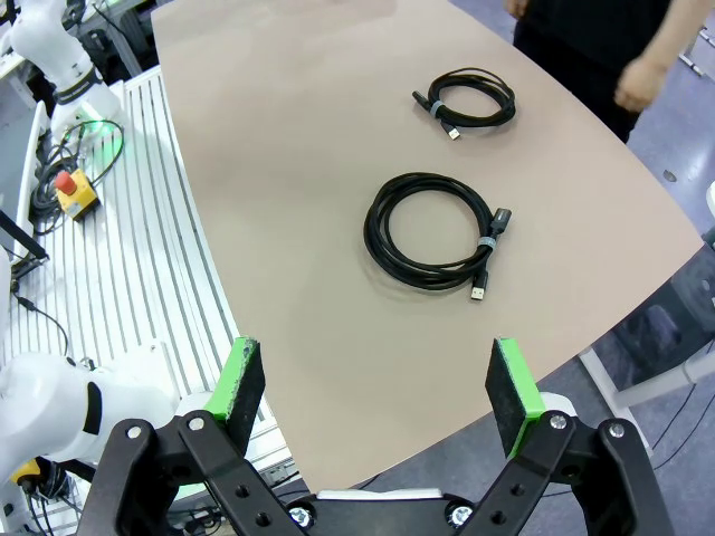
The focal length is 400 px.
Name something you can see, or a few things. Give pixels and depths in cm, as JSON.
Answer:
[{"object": "larger coil", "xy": [374, 239], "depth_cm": 43.6}, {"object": "small coil", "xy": [436, 108], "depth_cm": 51.3}]

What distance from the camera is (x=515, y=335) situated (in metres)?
0.395

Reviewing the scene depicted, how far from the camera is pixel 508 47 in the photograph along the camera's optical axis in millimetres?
614

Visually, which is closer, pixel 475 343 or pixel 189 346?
pixel 475 343

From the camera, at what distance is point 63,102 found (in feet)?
2.382

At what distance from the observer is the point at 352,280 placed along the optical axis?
17.20 inches

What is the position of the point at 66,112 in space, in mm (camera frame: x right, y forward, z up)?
(-716, 741, 403)

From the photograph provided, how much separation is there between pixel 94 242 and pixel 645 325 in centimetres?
149.8

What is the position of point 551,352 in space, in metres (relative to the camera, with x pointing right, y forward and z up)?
(0.200, 0.384, -0.079)

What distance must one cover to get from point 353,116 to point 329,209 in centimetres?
16.6

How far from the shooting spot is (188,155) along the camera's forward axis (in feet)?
1.790

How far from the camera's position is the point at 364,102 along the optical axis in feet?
1.841

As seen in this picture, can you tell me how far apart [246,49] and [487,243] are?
1.915 ft

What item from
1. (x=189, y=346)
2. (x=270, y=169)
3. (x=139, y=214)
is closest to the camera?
(x=270, y=169)

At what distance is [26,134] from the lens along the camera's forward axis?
78.8cm

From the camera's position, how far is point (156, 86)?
2.907 feet

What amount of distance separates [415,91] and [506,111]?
0.473ft

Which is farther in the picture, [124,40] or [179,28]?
[124,40]
